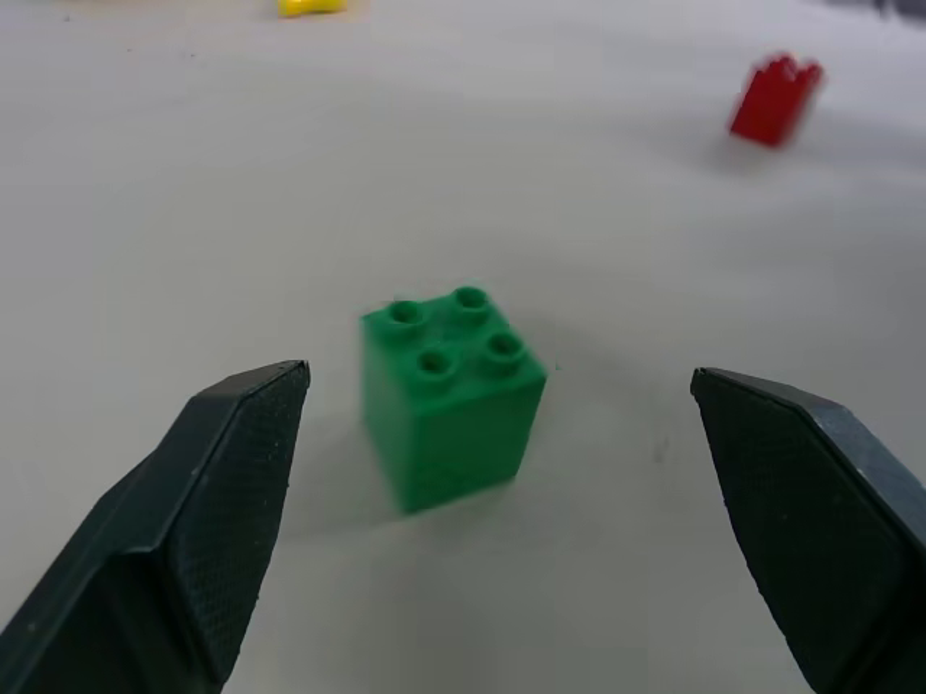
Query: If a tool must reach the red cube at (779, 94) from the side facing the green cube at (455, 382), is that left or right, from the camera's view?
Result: left
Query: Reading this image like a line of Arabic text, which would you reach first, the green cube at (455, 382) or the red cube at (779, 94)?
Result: the red cube
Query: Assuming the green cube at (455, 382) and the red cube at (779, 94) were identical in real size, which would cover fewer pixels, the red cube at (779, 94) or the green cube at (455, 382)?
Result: the red cube
